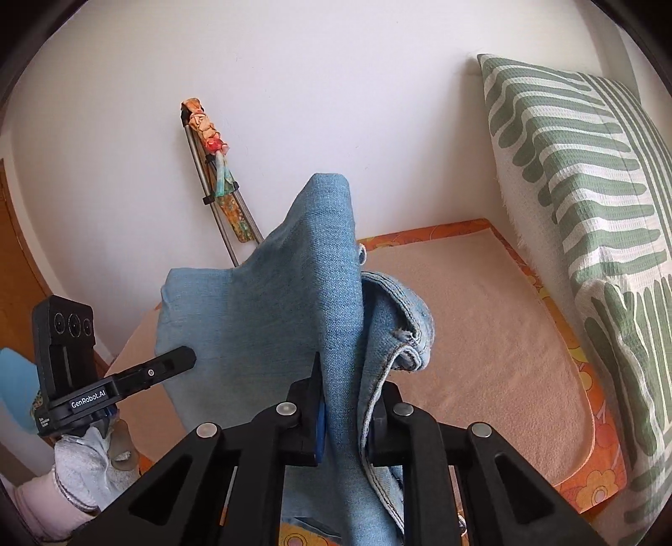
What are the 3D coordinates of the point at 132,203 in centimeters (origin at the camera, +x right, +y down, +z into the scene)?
(-61.0, -26.3, 55.2)

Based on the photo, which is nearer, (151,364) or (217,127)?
(151,364)

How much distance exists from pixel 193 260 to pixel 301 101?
21.49 inches

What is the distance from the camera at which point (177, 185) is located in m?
0.543

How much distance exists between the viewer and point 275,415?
2.98 inches

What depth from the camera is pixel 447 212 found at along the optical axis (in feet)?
2.035

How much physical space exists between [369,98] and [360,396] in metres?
0.602

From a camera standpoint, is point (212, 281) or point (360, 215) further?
point (360, 215)

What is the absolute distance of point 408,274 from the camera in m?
0.495

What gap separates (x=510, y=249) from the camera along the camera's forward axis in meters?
0.463

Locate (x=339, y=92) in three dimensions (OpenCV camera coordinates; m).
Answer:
(0.005, -0.445, 0.448)

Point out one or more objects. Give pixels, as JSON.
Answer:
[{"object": "pants", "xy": [273, 318]}, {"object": "green-and-white patterned pillow", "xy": [588, 209]}]

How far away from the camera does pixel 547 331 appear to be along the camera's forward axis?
0.941ft

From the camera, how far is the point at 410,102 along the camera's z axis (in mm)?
455

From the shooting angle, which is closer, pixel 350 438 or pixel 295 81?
pixel 350 438

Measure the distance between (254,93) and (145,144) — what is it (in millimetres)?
321

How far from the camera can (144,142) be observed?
445 mm

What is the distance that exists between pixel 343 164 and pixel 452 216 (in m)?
0.319
